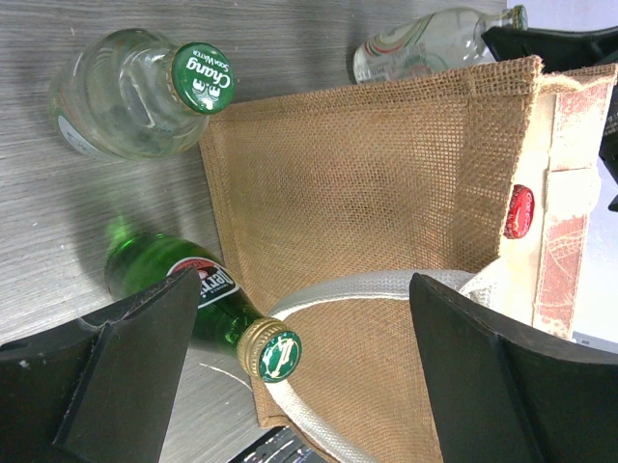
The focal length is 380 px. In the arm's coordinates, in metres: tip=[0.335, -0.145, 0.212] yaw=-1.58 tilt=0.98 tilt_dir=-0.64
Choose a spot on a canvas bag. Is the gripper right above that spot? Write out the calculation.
Canvas bag: at (354, 178)
Spot straight below the gripper: (135, 224)
Gap right in the image ≈ 0.076 m
Gap up in the image ≈ 0.038 m
Image right, in the arm's axes = (cos(yaw), sin(yaw)) = (cos(-1.58), sin(-1.58)) = (-0.009, -1.000)
Image up, in the arm's axes = (-sin(yaw), cos(yaw)) = (1.000, -0.009)
Move = gap right × image right + gap up × image up = 0.076 × (-0.009, -1.000) + 0.038 × (1.000, -0.009) = (0.037, -0.076) m
Goal = tip + move = (0.335, -0.145) + (0.037, -0.076) = (0.372, -0.221) m
Length of the move = √(0.037² + (-0.076)²) = 0.085 m
Lined up (within 0.02 m)? 0.085 ≥ 0.02, so no
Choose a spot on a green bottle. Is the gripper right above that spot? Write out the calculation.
Green bottle: at (230, 327)
Spot straight below the gripper: (135, 224)
Gap right in the image ≈ -0.006 m (measured parallel to the ground, though from here the point appears right of the landing spot)
Gap up in the image ≈ -0.034 m
Image right, in the arm's axes = (cos(yaw), sin(yaw)) = (cos(-1.58), sin(-1.58)) = (-0.009, -1.000)
Image up, in the arm's axes = (-sin(yaw), cos(yaw)) = (1.000, -0.009)
Move = gap right × image right + gap up × image up = -0.006 × (-0.009, -1.000) + (-0.034) × (1.000, -0.009) = (-0.034, 0.006) m
Goal = tip + move = (0.335, -0.145) + (-0.034, 0.006) = (0.301, -0.139) m
Length of the move = √((-0.034)² + 0.006²) = 0.035 m
Lined up (within 0.02 m)? 0.035 ≥ 0.02, so no
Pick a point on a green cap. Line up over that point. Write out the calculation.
Green cap: at (203, 76)
Spot straight below the gripper: (135, 224)
Gap right in the image ≈ -0.025 m (measured parallel to the ground, though from here the point appears right of the landing spot)
Gap up in the image ≈ 0.077 m
Image right, in the arm's axes = (cos(yaw), sin(yaw)) = (cos(-1.58), sin(-1.58)) = (-0.009, -1.000)
Image up, in the arm's axes = (-sin(yaw), cos(yaw)) = (1.000, -0.009)
Move = gap right × image right + gap up × image up = -0.025 × (-0.009, -1.000) + 0.077 × (1.000, -0.009) = (0.077, 0.024) m
Goal = tip + move = (0.335, -0.145) + (0.077, 0.024) = (0.412, -0.121) m
Length of the move = √(0.077² + 0.024²) = 0.081 m
Lined up to begin with (within 0.02 m)? 0.081 ≥ 0.02, so no
